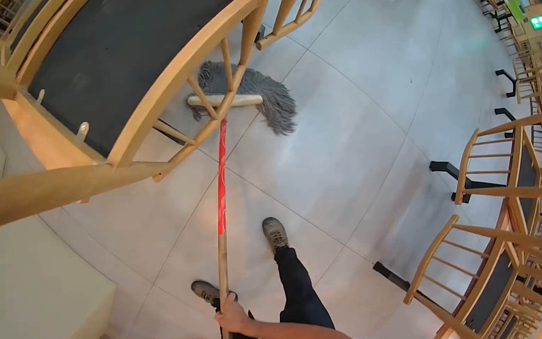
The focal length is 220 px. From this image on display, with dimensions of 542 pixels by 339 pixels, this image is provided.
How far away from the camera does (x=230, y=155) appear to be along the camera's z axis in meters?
1.052

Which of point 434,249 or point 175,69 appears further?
point 434,249

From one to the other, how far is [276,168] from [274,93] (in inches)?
15.14

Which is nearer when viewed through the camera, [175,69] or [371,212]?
[175,69]

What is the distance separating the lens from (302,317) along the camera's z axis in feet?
1.689

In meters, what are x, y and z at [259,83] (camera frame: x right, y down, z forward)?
(-0.056, -0.437, 1.055)

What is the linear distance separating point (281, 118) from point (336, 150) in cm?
33.2

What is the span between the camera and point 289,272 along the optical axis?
0.810m

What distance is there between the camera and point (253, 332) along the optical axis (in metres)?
0.382

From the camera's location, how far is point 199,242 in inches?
41.60

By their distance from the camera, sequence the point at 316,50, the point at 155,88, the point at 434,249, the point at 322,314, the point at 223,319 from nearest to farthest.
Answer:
the point at 155,88, the point at 223,319, the point at 322,314, the point at 434,249, the point at 316,50

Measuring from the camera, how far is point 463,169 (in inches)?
30.09

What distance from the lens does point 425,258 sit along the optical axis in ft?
2.448

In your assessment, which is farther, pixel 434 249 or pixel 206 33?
pixel 434 249

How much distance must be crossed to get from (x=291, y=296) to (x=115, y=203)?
0.957 metres

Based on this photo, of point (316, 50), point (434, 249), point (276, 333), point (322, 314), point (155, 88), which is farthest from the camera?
point (316, 50)

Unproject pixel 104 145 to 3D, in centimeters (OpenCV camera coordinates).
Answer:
(-26.1, -4.5, 27.0)

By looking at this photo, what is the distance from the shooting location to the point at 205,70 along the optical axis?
101.2cm

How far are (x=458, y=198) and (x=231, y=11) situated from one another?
1.124m

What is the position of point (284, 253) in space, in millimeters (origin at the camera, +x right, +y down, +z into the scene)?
(61, 375, 931)

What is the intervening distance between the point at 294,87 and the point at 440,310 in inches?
48.41

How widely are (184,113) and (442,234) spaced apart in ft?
4.514

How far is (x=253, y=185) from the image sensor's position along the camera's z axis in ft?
3.511
